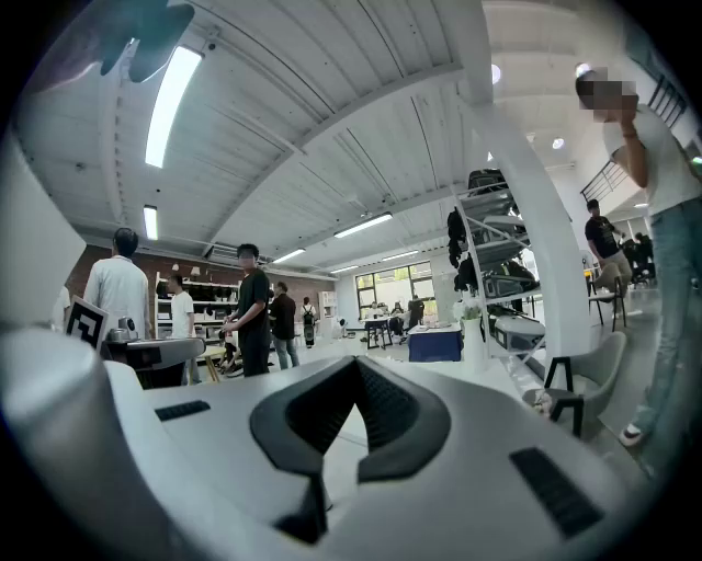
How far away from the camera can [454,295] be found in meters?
5.075

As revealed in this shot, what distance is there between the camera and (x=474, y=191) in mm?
1111

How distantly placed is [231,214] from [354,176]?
2.069m

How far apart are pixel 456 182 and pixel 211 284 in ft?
18.182

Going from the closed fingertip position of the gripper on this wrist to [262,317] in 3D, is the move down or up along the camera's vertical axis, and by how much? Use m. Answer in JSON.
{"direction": "down", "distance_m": 0.338}

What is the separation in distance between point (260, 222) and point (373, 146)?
253.9 centimetres

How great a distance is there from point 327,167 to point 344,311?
4570 mm

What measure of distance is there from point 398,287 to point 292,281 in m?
3.427

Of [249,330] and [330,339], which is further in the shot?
[330,339]

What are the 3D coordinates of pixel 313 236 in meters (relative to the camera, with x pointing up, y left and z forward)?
(0.990, 1.080, 3.910)

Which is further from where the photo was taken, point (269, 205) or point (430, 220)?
point (430, 220)

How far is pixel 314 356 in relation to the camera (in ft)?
12.011

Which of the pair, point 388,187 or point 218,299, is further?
point 218,299

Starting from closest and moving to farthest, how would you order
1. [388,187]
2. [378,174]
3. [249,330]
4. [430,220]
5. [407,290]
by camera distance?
1. [249,330]
2. [378,174]
3. [388,187]
4. [430,220]
5. [407,290]

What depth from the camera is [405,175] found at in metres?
2.221

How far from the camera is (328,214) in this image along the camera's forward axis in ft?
10.108

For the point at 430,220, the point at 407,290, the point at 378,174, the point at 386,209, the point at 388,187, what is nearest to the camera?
the point at 378,174

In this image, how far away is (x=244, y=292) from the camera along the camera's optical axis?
4.805 ft

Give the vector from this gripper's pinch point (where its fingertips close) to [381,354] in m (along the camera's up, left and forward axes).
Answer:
(-1.694, -0.539, 3.374)

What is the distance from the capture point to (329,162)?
186.7 cm

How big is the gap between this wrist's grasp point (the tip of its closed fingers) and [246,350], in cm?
171.9

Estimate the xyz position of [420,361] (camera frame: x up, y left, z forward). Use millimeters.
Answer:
(-1123, -838, 1978)

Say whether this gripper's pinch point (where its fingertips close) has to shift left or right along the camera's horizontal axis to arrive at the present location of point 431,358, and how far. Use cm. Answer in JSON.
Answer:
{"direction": "right", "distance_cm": 96.8}

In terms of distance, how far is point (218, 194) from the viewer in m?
1.932

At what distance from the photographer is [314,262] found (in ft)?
17.794

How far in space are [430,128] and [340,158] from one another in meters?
1.134

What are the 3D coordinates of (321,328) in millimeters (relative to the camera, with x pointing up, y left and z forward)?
(-1705, 1164, 5246)
